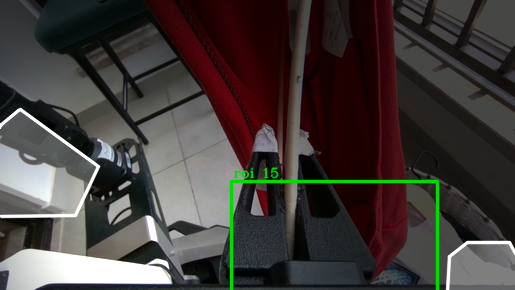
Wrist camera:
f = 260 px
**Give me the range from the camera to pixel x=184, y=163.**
46.7 inches

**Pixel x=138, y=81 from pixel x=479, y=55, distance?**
61.2 inches

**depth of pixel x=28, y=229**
43.2 inches

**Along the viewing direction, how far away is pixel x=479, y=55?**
26.7 inches

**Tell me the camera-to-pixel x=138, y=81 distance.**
60.6 inches

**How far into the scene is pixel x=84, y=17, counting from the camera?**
32.7 inches

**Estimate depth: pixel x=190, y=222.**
40.0 inches

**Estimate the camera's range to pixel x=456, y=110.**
27.4 inches

